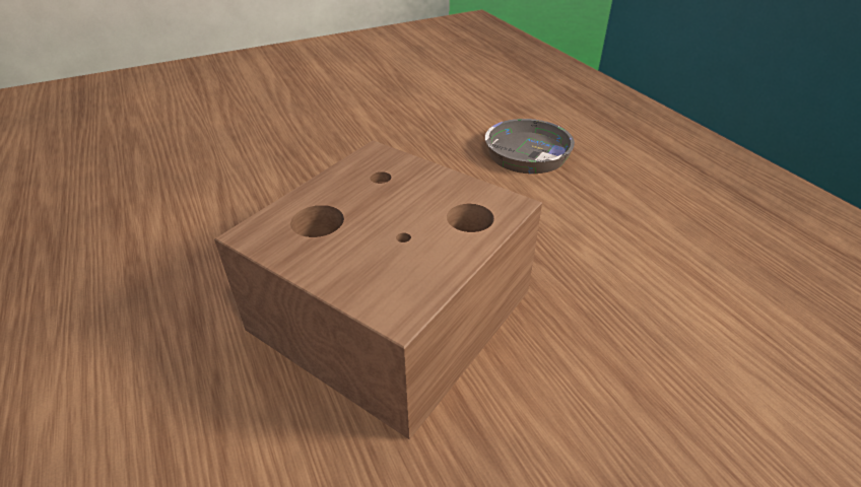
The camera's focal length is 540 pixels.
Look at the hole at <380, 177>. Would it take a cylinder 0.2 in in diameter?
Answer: yes
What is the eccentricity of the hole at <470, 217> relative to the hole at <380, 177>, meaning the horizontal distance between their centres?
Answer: 2.1 in
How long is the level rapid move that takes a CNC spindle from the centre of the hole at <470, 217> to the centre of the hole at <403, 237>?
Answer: 1.2 in
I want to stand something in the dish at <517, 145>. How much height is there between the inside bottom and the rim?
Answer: 0.3 in
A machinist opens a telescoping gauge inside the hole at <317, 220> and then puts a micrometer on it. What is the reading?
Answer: 0.9 in
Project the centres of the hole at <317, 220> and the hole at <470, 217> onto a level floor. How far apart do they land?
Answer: 2.6 in
